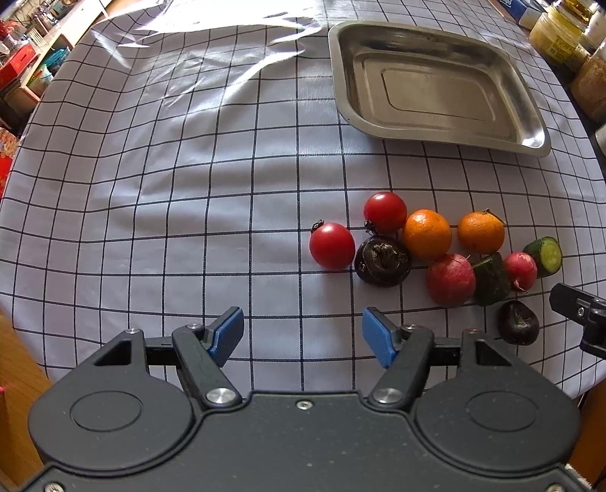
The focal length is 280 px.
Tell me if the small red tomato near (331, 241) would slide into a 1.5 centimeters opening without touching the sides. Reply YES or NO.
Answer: NO.
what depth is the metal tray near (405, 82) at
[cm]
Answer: 26.8
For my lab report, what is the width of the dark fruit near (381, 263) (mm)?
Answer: 43
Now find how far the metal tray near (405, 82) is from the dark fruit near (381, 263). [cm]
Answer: 21.7
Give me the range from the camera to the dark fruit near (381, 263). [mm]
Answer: 204
